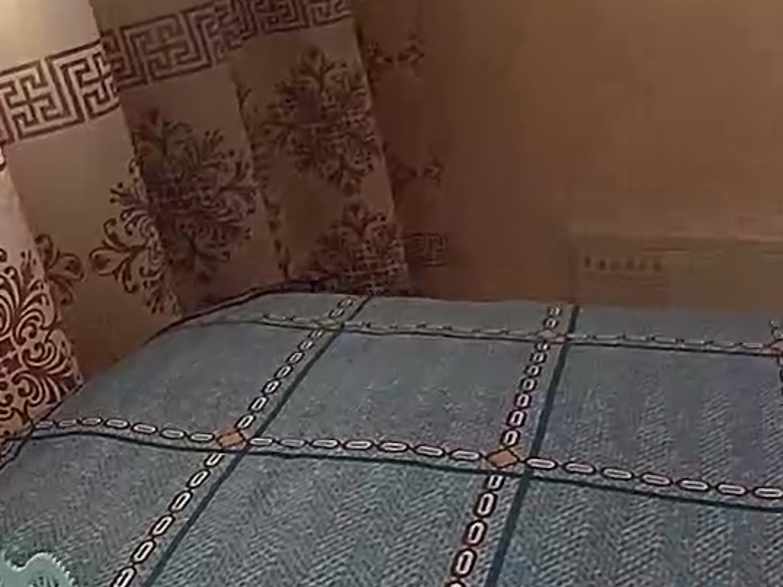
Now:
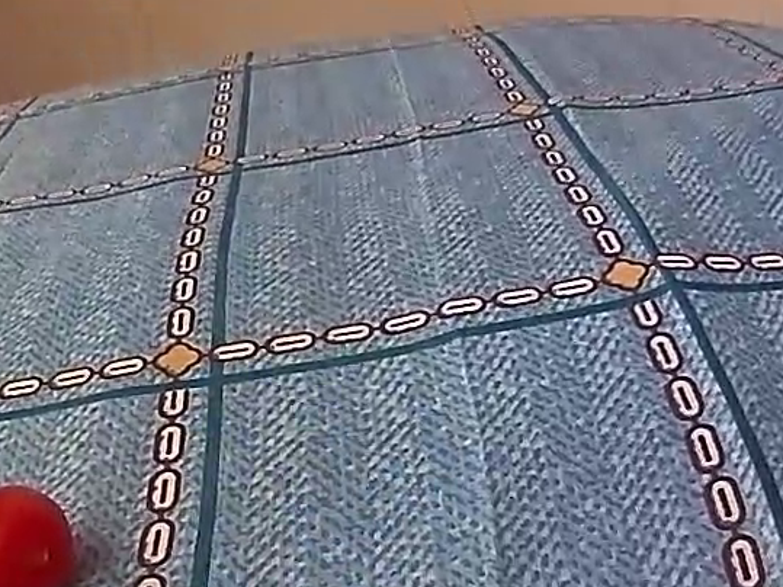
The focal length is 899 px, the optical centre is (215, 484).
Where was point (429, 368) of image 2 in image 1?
out of view
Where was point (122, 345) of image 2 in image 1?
out of view
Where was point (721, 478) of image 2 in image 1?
out of view
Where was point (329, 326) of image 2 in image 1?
out of view
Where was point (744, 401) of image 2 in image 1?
out of view
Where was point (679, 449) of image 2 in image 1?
out of view
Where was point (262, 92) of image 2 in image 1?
out of view
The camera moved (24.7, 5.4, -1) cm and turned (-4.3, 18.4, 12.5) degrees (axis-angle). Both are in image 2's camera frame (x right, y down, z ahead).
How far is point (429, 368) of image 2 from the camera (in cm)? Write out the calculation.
Same point in image 1: out of view, so can't triangulate
Depth ≈ 22.3 cm
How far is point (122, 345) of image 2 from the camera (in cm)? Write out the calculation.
Same point in image 1: out of view, so can't triangulate
Depth ≈ 25.9 cm
